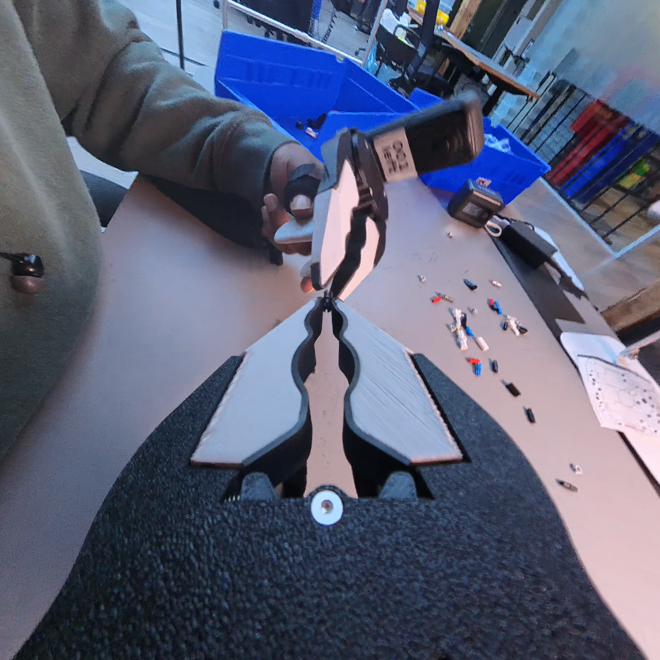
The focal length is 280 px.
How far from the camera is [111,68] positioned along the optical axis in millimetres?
252

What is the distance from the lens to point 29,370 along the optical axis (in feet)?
0.520

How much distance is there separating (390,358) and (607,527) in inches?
13.32

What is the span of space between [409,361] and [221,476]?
0.209ft

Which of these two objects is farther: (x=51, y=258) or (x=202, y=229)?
(x=202, y=229)

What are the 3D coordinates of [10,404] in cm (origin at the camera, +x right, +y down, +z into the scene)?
(-17.2, 4.0, 14.9)

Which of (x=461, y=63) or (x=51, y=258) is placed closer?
(x=51, y=258)

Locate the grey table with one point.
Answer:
[178, 303]

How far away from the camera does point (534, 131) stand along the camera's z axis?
4467mm

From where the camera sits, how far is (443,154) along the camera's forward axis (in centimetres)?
21.4

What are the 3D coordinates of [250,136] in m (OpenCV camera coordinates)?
(-0.077, -0.186, 0.267)

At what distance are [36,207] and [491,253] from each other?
588 millimetres

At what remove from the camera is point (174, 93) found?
0.887ft

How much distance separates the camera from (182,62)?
6.647 feet

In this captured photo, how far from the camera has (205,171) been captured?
28.8cm

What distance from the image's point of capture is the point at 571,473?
281 mm

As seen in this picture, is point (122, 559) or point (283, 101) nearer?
point (122, 559)

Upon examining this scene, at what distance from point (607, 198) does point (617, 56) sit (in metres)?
1.641
